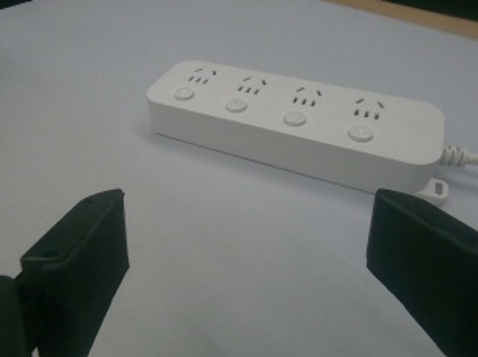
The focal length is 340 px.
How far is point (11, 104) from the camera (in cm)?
31.6
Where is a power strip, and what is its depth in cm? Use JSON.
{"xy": [354, 137], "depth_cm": 20.5}
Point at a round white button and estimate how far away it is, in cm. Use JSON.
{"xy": [235, 105], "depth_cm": 23.5}
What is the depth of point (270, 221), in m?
0.208
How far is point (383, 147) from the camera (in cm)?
19.9
